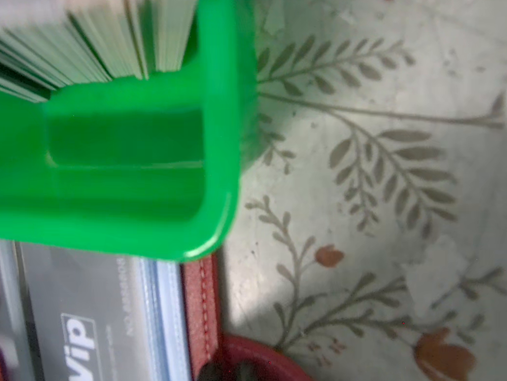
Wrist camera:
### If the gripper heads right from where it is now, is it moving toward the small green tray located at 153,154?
no

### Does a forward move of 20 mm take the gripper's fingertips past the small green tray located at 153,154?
no

